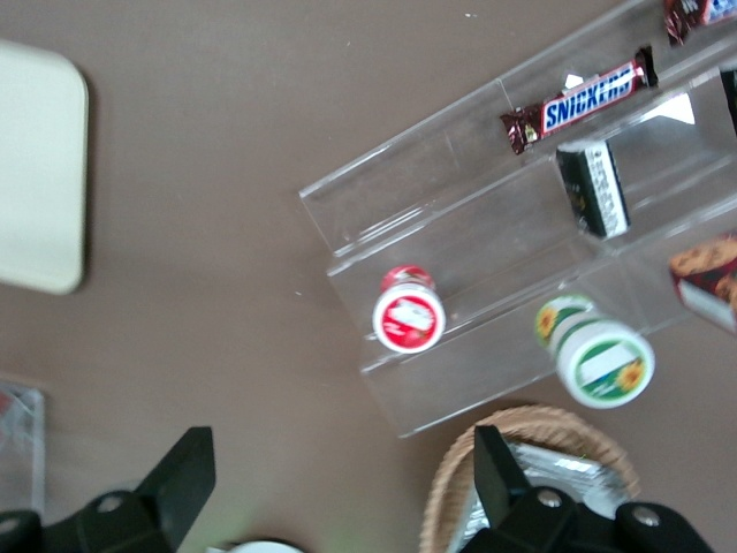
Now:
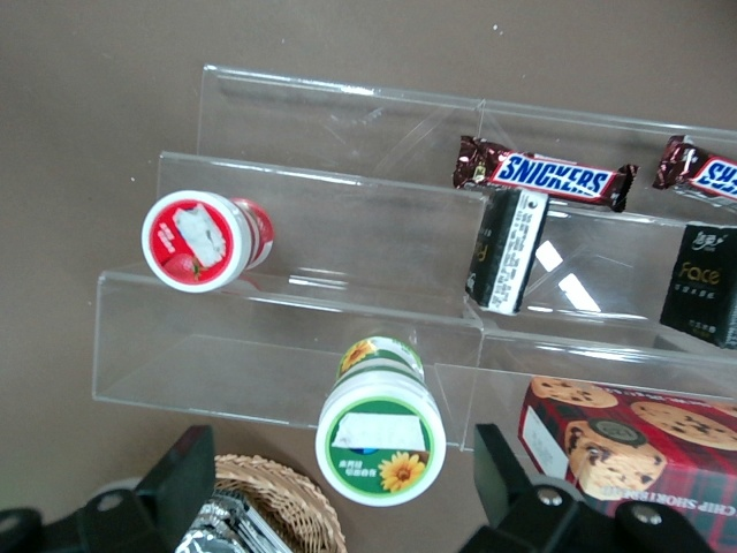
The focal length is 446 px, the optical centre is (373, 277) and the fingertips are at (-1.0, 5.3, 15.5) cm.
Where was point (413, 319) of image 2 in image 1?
[566, 277]
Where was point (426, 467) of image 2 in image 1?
[644, 364]
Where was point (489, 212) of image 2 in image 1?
[566, 171]
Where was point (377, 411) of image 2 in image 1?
[595, 354]
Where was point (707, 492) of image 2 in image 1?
out of view
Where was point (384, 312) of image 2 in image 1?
[544, 286]
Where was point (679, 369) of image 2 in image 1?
out of view
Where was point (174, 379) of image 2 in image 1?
[440, 400]
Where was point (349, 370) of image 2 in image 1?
[553, 336]
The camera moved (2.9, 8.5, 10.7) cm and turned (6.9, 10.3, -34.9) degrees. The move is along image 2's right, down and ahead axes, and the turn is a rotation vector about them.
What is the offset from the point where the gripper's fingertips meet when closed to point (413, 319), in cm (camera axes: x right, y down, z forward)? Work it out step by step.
In image 1: (566, 277)
Lens distortion: small
Without the rotation = (566, 277) rotated by (-6.9, -10.3, 34.9) degrees = (436, 410)
Parallax in y = 410 - 319 = 91 px
Pixels from centre = 410 - 277 = 133 px
Depth = (focal length * move down - pixels from centre * move ahead) / parallax = (446 * 8.5 - 133 * 10.7) / 91 = (3791 - 1423.1) / 91 = 2367.9 / 91 = 26.0 cm
Right of the camera = (x - centre x) * depth / focal length = (413 - 373) * 26.0 / 446 = 2.3 cm
Down from the camera = (y - centre y) * depth / focal length = (319 - 277) * 26.0 / 446 = 2.4 cm
From the fingertips = (right, down, depth) - fingertips = (2.3, 2.4, 26.0) - (-1.0, 5.3, 15.5) = (3.3, -2.9, 10.5) cm
Between the fingers? no
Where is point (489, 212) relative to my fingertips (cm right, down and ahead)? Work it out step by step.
In image 1: (566, 171)
Lens distortion: small
Without the rotation = (566, 171) rotated by (-6.9, -10.3, 34.9) degrees = (488, 325)
Parallax in y = 325 - 212 = 113 px
Pixels from centre = 325 - 277 = 48 px
Depth = (focal length * move down - pixels from centre * move ahead) / parallax = (446 * 8.5 - 48 * 10.7) / 113 = (3791 - 513.6) / 113 = 3277.4 / 113 = 29.0 cm
Right of the camera = (x - centre x) * depth / focal length = (489 - 373) * 29.0 / 446 = 7.5 cm
Down from the camera = (y - centre y) * depth / focal length = (212 - 277) * 29.0 / 446 = -4.2 cm
From the fingertips = (right, down, depth) - fingertips = (7.5, -4.2, 29.0) - (-1.0, 5.3, 15.5) = (8.5, -9.5, 13.5) cm
Between the fingers? no
